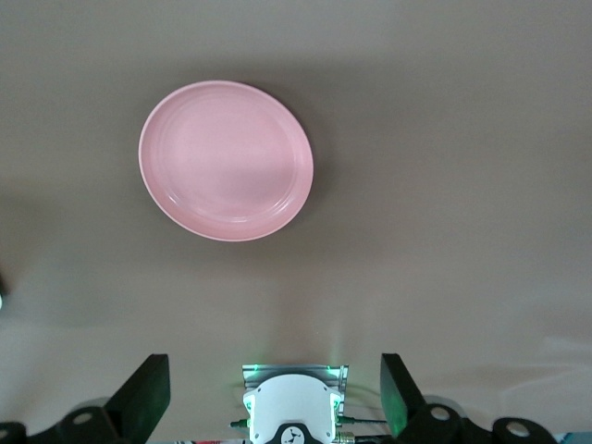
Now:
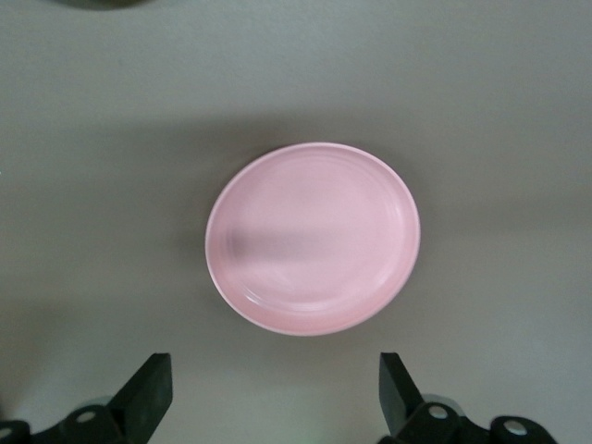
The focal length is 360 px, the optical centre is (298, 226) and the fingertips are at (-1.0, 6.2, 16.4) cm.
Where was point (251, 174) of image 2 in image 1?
[169, 105]
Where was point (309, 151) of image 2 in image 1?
[214, 88]
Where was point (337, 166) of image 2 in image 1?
[241, 101]
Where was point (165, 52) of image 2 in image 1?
out of view
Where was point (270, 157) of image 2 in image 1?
[181, 92]
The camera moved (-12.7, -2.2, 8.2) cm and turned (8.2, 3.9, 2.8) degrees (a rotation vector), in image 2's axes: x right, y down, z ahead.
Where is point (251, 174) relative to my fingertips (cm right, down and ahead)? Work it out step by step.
Same point in image 1: (169, 105)
Lens distortion: small
Without the rotation = (169, 105) rotated by (-8.2, -3.9, -2.8) degrees = (141, 164)
Disparity in x = 141 - 251 = -110 px
Pixels from centre = 141 - 298 = -157 px
Depth = (focal length * move right - pixels from centre * move ahead) / disparity = (360 * (-12.7) - (-157) * 8.2) / (-110) = (-4572 - (-1287.4)) / (-110) = -3284.6 / (-110) = 29.9 cm
Right of the camera = (x - centre x) * depth / focal length = (251 - 298) * 29.9 / 360 = -3.9 cm
Down from the camera = (y - centre y) * depth / focal length = (174 - 226) * 29.9 / 360 = -4.3 cm
From the fingertips = (right, down, depth) - fingertips = (-3.9, -4.3, 29.9) - (-1.0, 6.2, 16.4) = (-2.9, -10.5, 13.5) cm
Would the fingertips close on that exact spot? no
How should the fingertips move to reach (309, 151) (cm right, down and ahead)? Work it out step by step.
Same point in image 1: (214, 88)
Lens distortion: small
Without the rotation = (214, 88) rotated by (-8.2, -3.9, -2.8) degrees = (187, 147)
Disparity in x = 187 - 309 = -122 px
Pixels from centre = 187 - 298 = -111 px
Depth = (focal length * move right - pixels from centre * move ahead) / disparity = (360 * (-12.7) - (-111) * 8.2) / (-122) = (-4572 - (-910.2)) / (-122) = -3661.8 / (-122) = 30.0 cm
Right of the camera = (x - centre x) * depth / focal length = (309 - 298) * 30.0 / 360 = 0.9 cm
Down from the camera = (y - centre y) * depth / focal length = (151 - 226) * 30.0 / 360 = -6.2 cm
From the fingertips = (right, down, depth) - fingertips = (0.9, -6.2, 30.0) - (-1.0, 6.2, 16.4) = (1.9, -12.4, 13.6) cm
Would the fingertips close on that exact spot? no
